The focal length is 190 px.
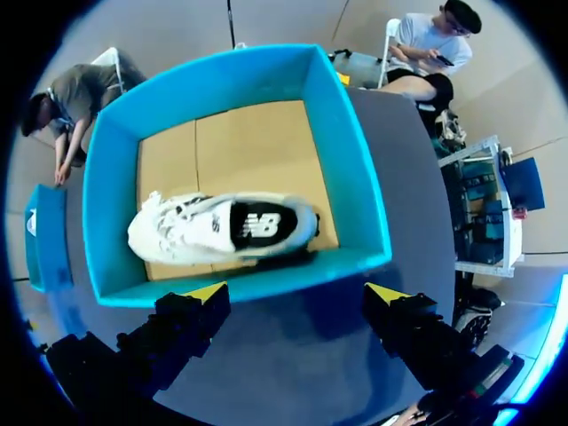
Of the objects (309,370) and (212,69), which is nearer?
(212,69)

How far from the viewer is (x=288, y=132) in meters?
0.303

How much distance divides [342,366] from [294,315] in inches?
6.86

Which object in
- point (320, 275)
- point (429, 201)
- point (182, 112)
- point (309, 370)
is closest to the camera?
point (320, 275)

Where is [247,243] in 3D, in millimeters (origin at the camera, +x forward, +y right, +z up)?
(239, -64, -33)

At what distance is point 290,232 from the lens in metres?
0.241

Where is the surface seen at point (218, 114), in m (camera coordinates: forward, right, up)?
(0.290, -0.145, 0.196)

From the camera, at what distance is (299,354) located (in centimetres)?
28.2

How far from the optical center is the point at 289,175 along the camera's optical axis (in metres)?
0.298

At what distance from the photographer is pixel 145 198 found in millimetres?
263

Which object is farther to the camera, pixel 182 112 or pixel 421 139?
pixel 421 139

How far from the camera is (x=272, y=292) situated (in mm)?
150

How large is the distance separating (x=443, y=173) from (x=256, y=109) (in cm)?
136.7

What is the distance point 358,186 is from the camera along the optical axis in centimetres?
19.8

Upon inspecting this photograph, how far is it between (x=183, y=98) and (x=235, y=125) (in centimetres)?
11.2

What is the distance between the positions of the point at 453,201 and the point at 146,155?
5.064ft

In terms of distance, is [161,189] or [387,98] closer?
[161,189]

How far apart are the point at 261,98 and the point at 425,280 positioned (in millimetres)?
499

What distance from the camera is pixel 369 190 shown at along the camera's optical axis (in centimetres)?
17.6

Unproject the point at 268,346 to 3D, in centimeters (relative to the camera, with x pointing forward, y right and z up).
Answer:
(27.7, -5.0, -23.1)

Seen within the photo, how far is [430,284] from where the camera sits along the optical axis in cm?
32.6

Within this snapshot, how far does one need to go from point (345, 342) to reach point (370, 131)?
0.424 meters

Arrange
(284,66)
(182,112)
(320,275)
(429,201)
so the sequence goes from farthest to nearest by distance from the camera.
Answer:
(429,201) → (182,112) → (284,66) → (320,275)
